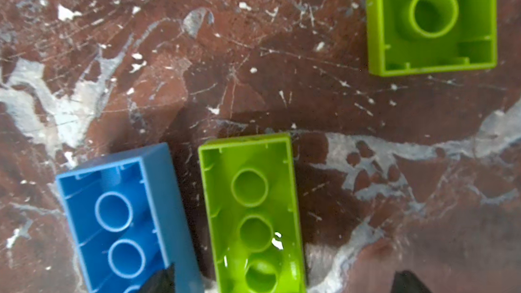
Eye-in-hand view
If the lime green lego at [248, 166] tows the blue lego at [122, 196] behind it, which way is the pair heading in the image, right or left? right
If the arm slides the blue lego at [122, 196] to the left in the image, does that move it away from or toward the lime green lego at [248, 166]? away from
